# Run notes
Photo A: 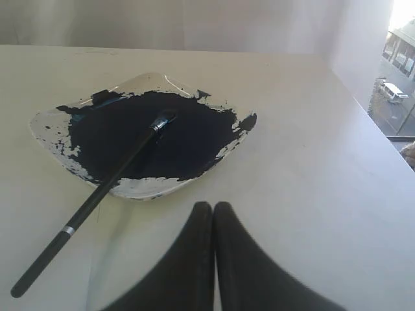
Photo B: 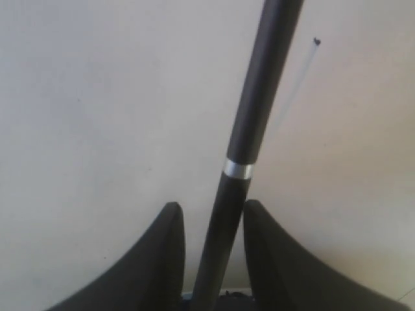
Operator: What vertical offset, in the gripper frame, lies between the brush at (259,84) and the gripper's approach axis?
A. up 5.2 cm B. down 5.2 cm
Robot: A
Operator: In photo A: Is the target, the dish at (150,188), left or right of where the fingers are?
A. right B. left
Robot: B
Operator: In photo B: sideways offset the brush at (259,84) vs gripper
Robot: right 1.9 cm
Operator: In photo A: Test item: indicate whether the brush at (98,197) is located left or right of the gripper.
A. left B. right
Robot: A
